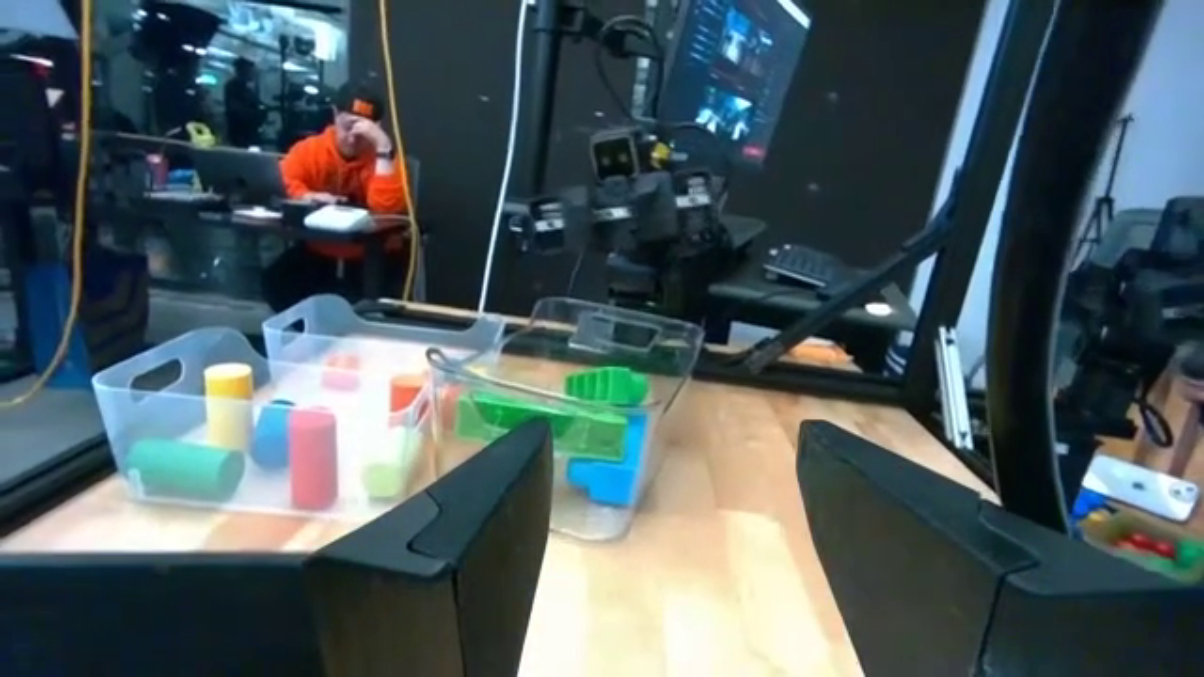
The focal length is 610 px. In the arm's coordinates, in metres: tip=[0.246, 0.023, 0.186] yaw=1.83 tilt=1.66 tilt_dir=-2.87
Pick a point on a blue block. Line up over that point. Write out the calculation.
Blue block: pixel (608, 478)
Spot straight below the gripper: below the image
Error right in the image ≈ 0.009 m
Error up in the image ≈ 0.309 m
Image right, in the arm's axes = (cos(yaw), sin(yaw)) = (cos(1.83), sin(1.83)) = (-0.256, 0.967)
Image up, in the arm's axes = (-sin(yaw), cos(yaw)) = (-0.967, -0.256)
Move = error right × image right + error up × image up = 0.009 × (-0.256, 0.967) + 0.309 × (-0.967, -0.256) = (-0.301, -0.070) m
Target = tip + move = (0.246, 0.023) + (-0.301, -0.070) = (-0.055, -0.047) m
Distance to move = √((-0.301)² + (-0.070)²) = 0.309 m
Already lined up (within 0.02 m)? 0.309 ≥ 0.02, so no
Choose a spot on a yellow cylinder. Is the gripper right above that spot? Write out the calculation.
Yellow cylinder: pixel (228, 377)
Spot straight below the gripper: below the image
Error right in the image ≈ -0.275 m
Error up in the image ≈ 0.320 m
Image right, in the arm's axes = (cos(yaw), sin(yaw)) = (cos(1.83), sin(1.83)) = (-0.256, 0.967)
Image up, in the arm's axes = (-sin(yaw), cos(yaw)) = (-0.967, -0.256)
Move = error right × image right + error up × image up = -0.275 × (-0.256, 0.967) + 0.320 × (-0.967, -0.256) = (-0.239, -0.348) m
Target = tip + move = (0.246, 0.023) + (-0.239, -0.348) = (0.007, -0.325) m
Distance to move = √((-0.239)² + (-0.348)²) = 0.422 m
Lined up (within 0.02 m)? 0.422 ≥ 0.02, so no
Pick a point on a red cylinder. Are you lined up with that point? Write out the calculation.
Red cylinder: pixel (311, 422)
Spot straight below the gripper: below the image
Error right in the image ≈ -0.188 m
Error up in the image ≈ 0.263 m
Image right, in the arm's axes = (cos(yaw), sin(yaw)) = (cos(1.83), sin(1.83)) = (-0.256, 0.967)
Image up, in the arm's axes = (-sin(yaw), cos(yaw)) = (-0.967, -0.256)
Move = error right × image right + error up × image up = -0.188 × (-0.256, 0.967) + 0.263 × (-0.967, -0.256) = (-0.206, -0.249) m
Target = tip + move = (0.246, 0.023) + (-0.206, -0.249) = (0.040, -0.226) m
Distance to move = √((-0.206)² + (-0.249)²) = 0.323 m
Lined up (within 0.02 m)? 0.323 ≥ 0.02, so no
